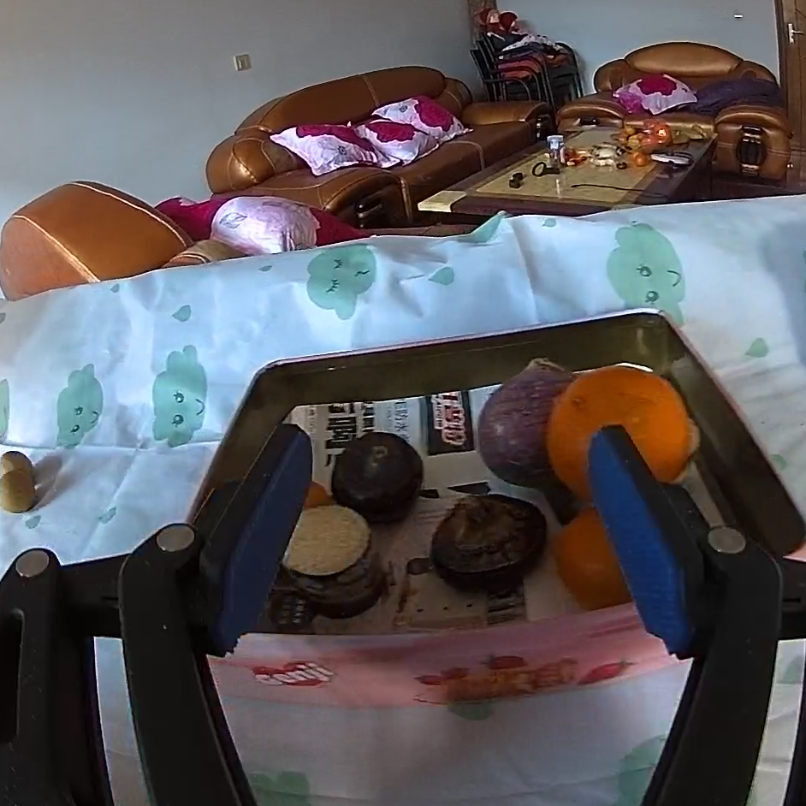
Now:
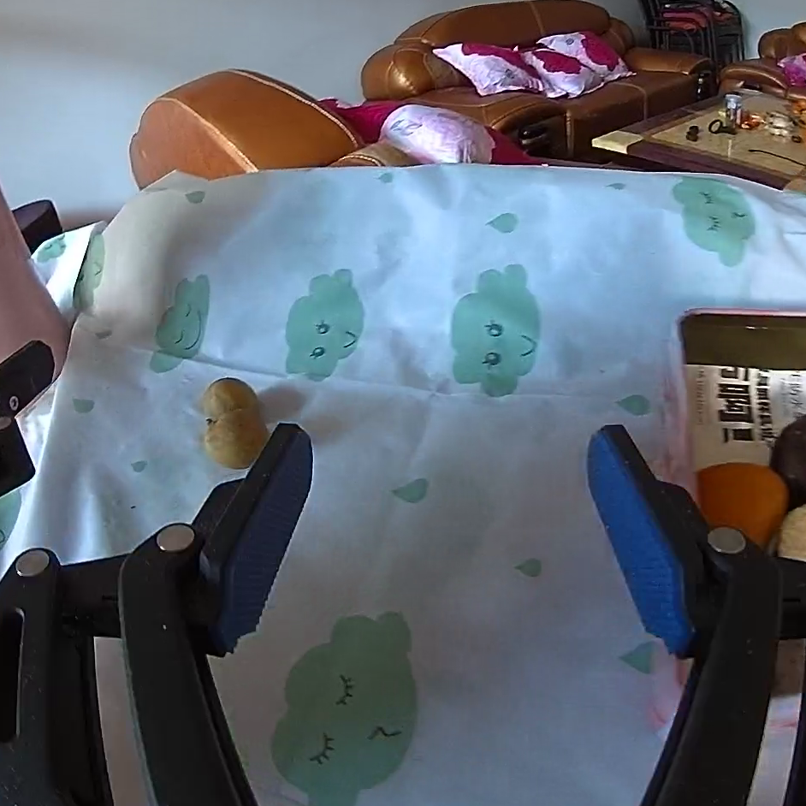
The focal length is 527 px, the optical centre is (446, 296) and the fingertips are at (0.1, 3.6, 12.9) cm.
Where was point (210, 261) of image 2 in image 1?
[8, 368]
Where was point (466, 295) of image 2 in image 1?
[160, 373]
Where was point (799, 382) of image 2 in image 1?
[405, 408]
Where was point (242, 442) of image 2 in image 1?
[15, 493]
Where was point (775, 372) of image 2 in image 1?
[380, 402]
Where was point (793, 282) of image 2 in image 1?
[399, 322]
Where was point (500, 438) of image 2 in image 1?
[168, 476]
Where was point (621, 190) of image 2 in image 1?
[267, 271]
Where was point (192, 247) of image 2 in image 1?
out of view
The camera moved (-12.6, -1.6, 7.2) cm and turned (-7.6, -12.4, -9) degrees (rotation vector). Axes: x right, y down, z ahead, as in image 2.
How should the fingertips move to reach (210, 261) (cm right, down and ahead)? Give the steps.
Match in image 1: (8, 368)
Lens distortion: too large to triangulate
Depth by eye ≈ 30.2 cm
Right of the camera ≈ -14.6 cm
Down from the camera ≈ -2.2 cm
From the fingertips = (right, down, depth) - fingertips = (-14.6, -2.2, 30.2) - (0.1, 3.6, 12.9) = (-14.7, -5.8, 17.3) cm
Between the fingers? no
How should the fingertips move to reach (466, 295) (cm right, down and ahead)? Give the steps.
Match in image 1: (160, 373)
Lens distortion: too large to triangulate
Depth by eye ≈ 26.2 cm
Right of the camera = (x - centre x) × depth / focal length = (466 - 446) × 26.2 / 527 = 1.0 cm
Down from the camera = (y - centre y) × depth / focal length = (295 - 296) × 26.2 / 527 = 0.0 cm
From the fingertips = (right, down, depth) - fingertips = (1.0, 0.0, 26.2) - (0.1, 3.6, 12.9) = (0.9, -3.6, 13.3) cm
Between the fingers? no
